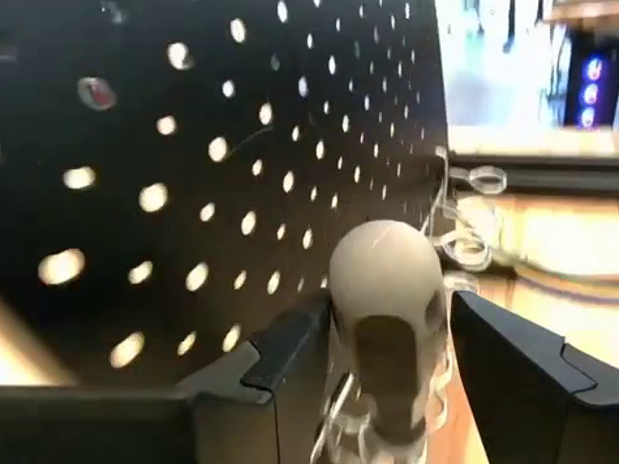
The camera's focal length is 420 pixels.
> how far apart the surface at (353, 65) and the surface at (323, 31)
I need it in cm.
2.7 cm
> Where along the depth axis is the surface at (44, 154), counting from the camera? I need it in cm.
8.4 cm
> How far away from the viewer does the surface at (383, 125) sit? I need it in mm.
220 mm
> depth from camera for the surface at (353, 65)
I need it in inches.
7.4 in
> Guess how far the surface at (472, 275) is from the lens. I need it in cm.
38.2 cm
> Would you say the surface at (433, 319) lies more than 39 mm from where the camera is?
yes
